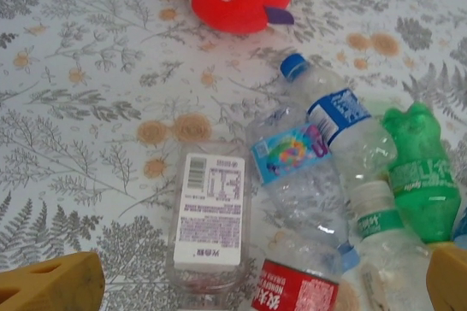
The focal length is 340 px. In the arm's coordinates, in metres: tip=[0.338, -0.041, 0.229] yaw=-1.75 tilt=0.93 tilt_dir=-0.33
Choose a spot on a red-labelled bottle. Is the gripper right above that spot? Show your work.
Red-labelled bottle: at (292, 305)
Going straight down, the gripper lands at: (220, 296)
Gap right in the image ~ 0.048 m
Gap up in the image ~ -0.008 m
Image right, in the arm's axes = (cos(yaw), sin(yaw)) = (cos(-1.75), sin(-1.75)) = (-0.178, -0.984)
Image up, in the arm's axes = (-sin(yaw), cos(yaw)) = (0.984, -0.178)
Move = gap right * image right + gap up * image up = 0.048 * (-0.178, -0.984) + (-0.008) * (0.984, -0.178) = (-0.016, -0.046) m
Target = tip + move = (0.338, -0.041) + (-0.016, -0.046) = (0.322, -0.087) m
Distance to move = sqrt((-0.016)**2 + (-0.046)**2) = 0.049 m
Lined up (within 0.02 m)? 0.049 >= 0.02, so no
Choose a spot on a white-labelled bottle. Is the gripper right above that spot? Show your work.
White-labelled bottle: at (209, 222)
Going straight down, the gripper lands at: (220, 296)
Gap right in the image ~ -0.011 m
Gap up in the image ~ 0.056 m
Image right, in the arm's axes = (cos(yaw), sin(yaw)) = (cos(-1.75), sin(-1.75)) = (-0.178, -0.984)
Image up, in the arm's axes = (-sin(yaw), cos(yaw)) = (0.984, -0.178)
Move = gap right * image right + gap up * image up = -0.011 * (-0.178, -0.984) + 0.056 * (0.984, -0.178) = (0.057, 0.001) m
Target = tip + move = (0.338, -0.041) + (0.057, 0.001) = (0.395, -0.040) m
Distance to move = sqrt(0.057**2 + 0.001**2) = 0.057 m
Lined up (within 0.02 m)? 0.057 >= 0.02, so no
